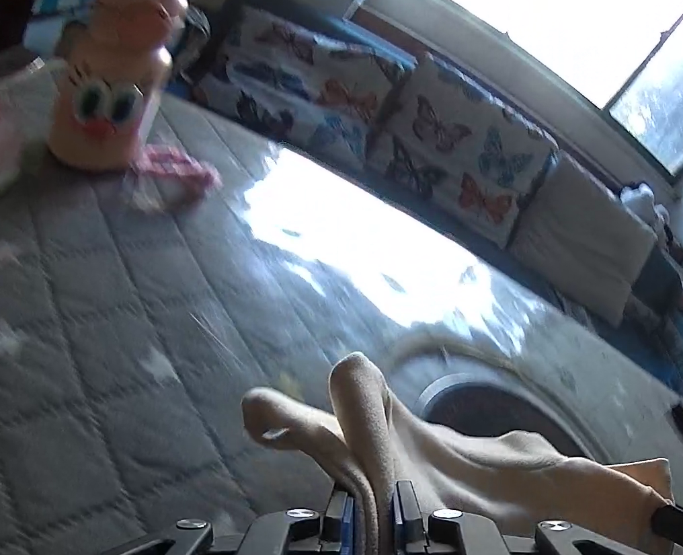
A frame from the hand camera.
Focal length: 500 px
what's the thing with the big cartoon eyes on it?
it looks like a pinkish bottle or jug with a cartoon face.
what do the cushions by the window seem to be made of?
some kind of fabric
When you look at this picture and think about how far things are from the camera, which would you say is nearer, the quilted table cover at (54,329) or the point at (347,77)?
The quilted table cover at (54,329)
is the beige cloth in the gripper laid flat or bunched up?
bunched up
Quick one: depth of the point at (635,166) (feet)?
7.5 ft
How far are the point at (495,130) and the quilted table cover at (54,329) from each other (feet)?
5.4 ft
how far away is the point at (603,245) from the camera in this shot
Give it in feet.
5.7 ft
